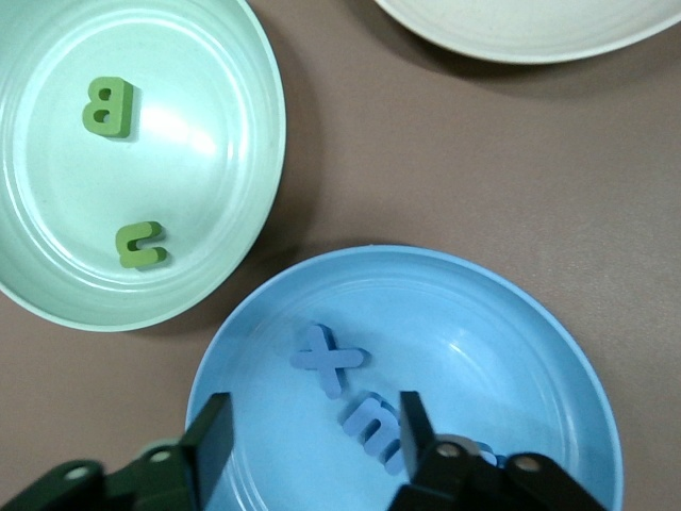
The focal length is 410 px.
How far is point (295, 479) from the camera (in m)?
0.218
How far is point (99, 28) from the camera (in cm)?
23.2
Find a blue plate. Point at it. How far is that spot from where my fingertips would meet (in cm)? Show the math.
Where the fingertips would meet: pixel (315, 407), depth ≈ 16.4 cm
Blue plate: pixel (448, 330), depth ≈ 20.2 cm
Ahead = object depth - fingertip depth = 20.2 - 16.4 = 3.8 cm
Right of the fingertips ≈ 6.3 cm
Down from the fingertips ≈ -2.4 cm
Straight-line distance = √(ahead² + right² + down²) = √(3.8² + 6.3² + (-2.4)²) = 7.7 cm
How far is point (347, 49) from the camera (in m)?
0.213
